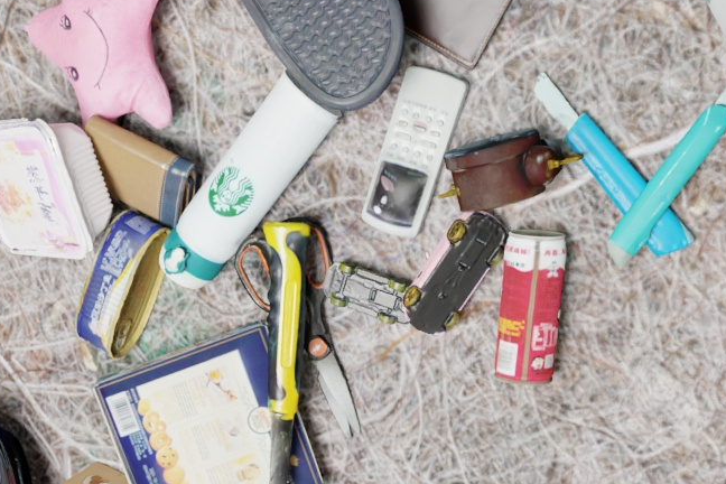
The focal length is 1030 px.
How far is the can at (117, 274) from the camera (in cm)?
104.5
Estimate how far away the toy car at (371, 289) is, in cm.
97.4
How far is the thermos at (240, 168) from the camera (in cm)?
97.3
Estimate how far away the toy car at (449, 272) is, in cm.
93.6
